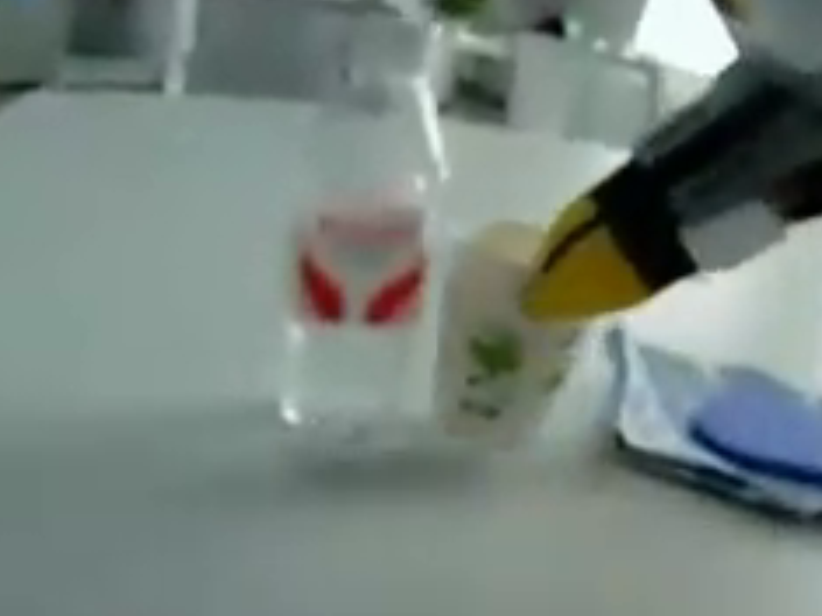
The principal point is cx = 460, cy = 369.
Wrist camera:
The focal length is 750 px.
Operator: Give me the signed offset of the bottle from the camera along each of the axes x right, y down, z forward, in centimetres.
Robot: (-4.6, -8.0, 24.8)
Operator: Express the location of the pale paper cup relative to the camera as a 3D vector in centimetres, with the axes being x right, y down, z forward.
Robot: (-0.3, -0.5, 29.4)
